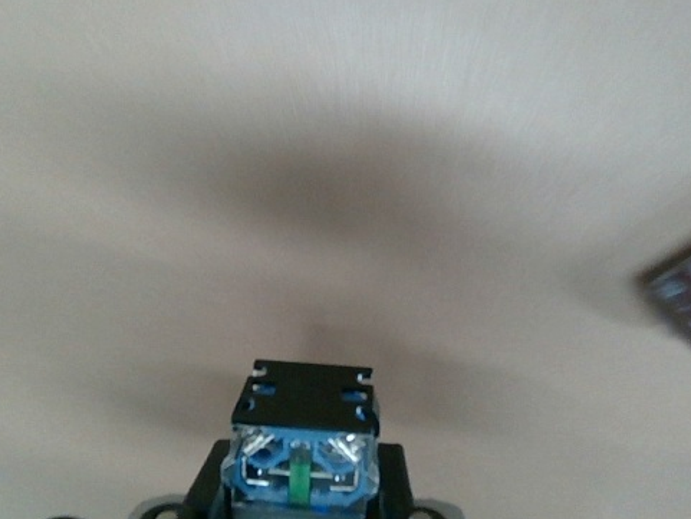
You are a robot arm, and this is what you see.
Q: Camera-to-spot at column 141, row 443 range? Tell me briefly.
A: I'd say 21.8 cm.
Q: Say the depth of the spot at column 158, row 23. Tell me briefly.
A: Close to 17.8 cm.
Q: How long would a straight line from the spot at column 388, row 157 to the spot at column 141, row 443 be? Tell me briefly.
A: I'd say 14.7 cm.
